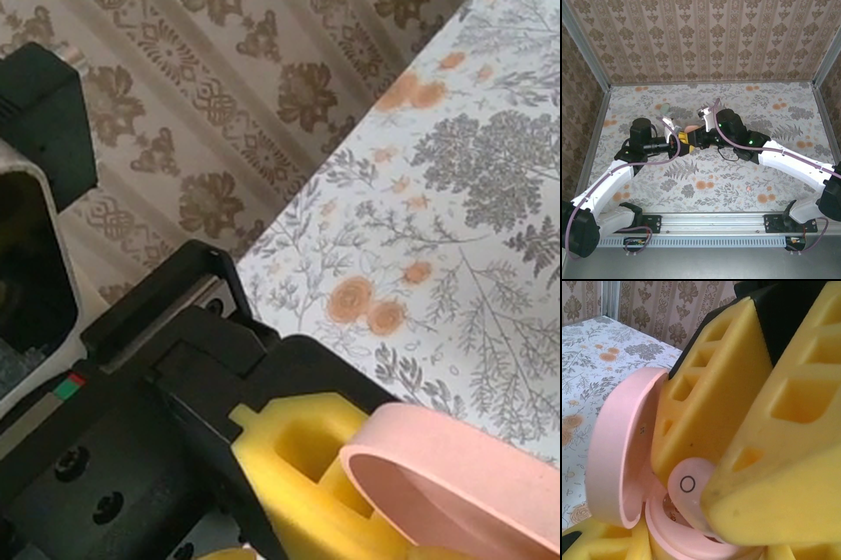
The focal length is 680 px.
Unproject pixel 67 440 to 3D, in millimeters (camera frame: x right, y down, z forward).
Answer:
(-36, 27, 116)

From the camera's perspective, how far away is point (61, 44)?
561mm

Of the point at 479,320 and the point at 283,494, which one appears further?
the point at 479,320

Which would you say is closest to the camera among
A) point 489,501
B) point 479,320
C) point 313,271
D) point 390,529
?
point 489,501

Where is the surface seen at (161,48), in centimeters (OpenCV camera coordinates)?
(-10.0, -19.6, 59.7)

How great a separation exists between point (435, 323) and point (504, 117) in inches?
7.04

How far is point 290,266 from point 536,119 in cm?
22.2

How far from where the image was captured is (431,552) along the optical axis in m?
0.09

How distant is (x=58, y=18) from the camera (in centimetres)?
55.2

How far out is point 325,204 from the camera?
1.933 feet

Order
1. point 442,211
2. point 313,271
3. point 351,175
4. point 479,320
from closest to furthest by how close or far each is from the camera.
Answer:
point 479,320 < point 442,211 < point 313,271 < point 351,175

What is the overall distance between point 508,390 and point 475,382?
22mm

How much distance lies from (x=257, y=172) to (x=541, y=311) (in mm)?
357

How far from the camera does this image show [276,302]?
1.827 ft

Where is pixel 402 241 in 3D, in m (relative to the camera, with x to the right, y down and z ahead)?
(0.091, -0.028, 0.506)

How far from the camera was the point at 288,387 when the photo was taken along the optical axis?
118 millimetres

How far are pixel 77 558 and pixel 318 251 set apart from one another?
0.45 metres

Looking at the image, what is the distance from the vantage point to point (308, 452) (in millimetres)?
115

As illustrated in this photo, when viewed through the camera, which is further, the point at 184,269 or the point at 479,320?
the point at 479,320

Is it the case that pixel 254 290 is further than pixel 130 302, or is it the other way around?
pixel 254 290

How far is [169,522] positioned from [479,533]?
0.235ft

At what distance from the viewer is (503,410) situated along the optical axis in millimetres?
380

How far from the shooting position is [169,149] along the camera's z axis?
0.63 m
